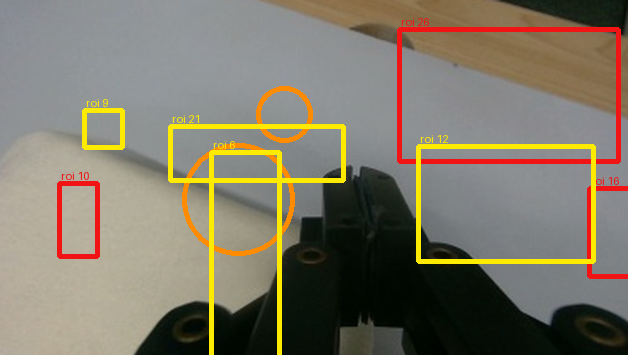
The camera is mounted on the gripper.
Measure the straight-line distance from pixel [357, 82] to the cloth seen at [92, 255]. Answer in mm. 145 mm
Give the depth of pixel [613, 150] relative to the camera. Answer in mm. Somewhere near 173 mm.
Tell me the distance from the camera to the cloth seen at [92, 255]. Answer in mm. About 142 mm.
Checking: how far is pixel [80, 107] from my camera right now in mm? I'd say 178 mm.
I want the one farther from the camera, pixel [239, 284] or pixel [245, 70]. I'd go with pixel [245, 70].
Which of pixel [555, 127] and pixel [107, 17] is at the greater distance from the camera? My answer is pixel [107, 17].
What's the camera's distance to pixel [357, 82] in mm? Looks like 191 mm.
